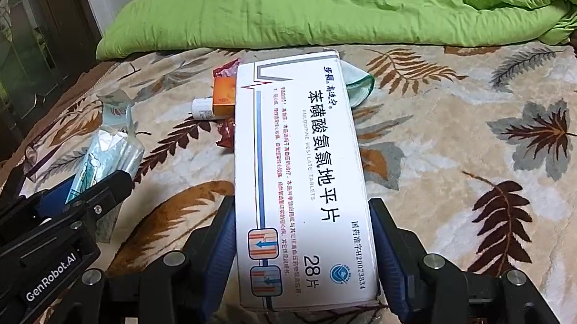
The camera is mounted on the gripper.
Q1. Which side of the image centre is crowded by the tissue pack, left or right?
A1. Left.

Q2. Suppose a half-photo thumbnail must exclude the tissue pack. Which half, left or right, should it show?
A2. Right.

